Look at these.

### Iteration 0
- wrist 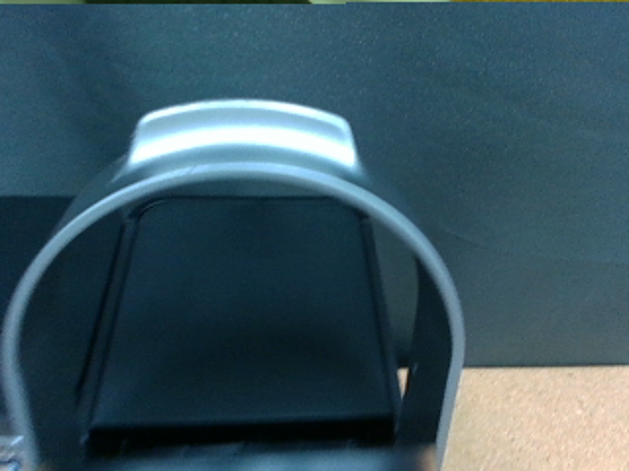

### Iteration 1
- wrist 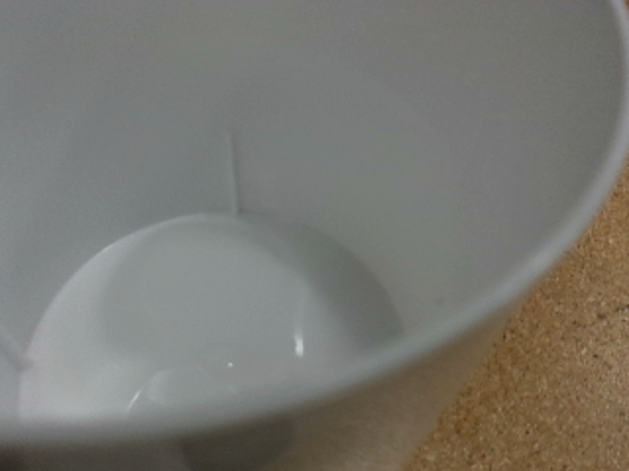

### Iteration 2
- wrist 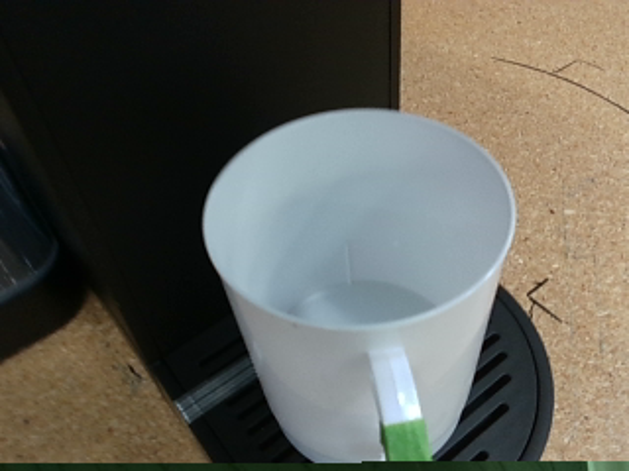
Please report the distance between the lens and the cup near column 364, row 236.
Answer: ~7.8 inches
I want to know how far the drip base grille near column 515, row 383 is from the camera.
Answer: ~7.7 inches
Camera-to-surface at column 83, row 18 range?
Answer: ~5.2 inches
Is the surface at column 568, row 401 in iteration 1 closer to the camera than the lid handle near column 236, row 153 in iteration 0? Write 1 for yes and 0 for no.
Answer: 0
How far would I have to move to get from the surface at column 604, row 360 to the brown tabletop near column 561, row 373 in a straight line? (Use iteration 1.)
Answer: ~0.7 inches
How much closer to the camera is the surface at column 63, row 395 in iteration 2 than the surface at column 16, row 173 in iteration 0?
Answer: 7.6 inches
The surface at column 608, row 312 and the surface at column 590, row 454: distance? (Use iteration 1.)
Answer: ~2.1 inches
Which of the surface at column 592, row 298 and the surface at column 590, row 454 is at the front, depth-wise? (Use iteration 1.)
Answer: the surface at column 590, row 454
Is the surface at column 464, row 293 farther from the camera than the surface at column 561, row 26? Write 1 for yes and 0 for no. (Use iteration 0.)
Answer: 1
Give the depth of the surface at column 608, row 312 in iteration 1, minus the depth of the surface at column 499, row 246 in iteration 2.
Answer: 3.0 inches
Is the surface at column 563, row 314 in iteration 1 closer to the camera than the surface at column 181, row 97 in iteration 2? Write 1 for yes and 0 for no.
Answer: 0
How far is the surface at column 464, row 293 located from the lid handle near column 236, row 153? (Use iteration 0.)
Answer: ~16.2 inches
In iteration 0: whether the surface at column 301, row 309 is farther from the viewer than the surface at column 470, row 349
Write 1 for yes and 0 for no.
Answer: 0
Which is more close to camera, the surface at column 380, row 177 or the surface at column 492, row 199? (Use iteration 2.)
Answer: the surface at column 492, row 199
